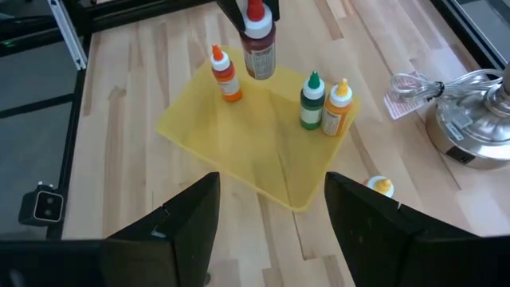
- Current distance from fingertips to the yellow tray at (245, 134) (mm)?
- about 330 mm
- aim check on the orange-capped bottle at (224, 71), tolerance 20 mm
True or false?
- false
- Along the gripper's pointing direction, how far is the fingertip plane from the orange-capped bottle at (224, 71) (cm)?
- about 31.3 cm
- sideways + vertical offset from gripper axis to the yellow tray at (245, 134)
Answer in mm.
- left by 25 mm / down by 85 mm
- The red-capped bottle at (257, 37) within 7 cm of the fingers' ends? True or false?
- false
